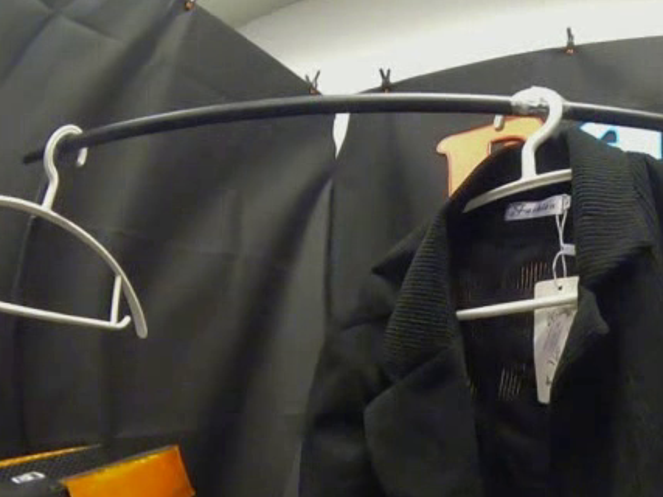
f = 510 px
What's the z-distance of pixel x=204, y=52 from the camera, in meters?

about 1.25m

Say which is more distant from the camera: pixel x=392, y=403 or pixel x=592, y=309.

pixel x=392, y=403

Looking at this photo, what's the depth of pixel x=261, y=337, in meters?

about 1.29m

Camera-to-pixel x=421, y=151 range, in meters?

about 1.42m

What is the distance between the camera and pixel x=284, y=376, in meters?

about 1.30m

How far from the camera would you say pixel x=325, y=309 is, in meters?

about 1.48m

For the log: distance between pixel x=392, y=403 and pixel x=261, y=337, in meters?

about 0.98m

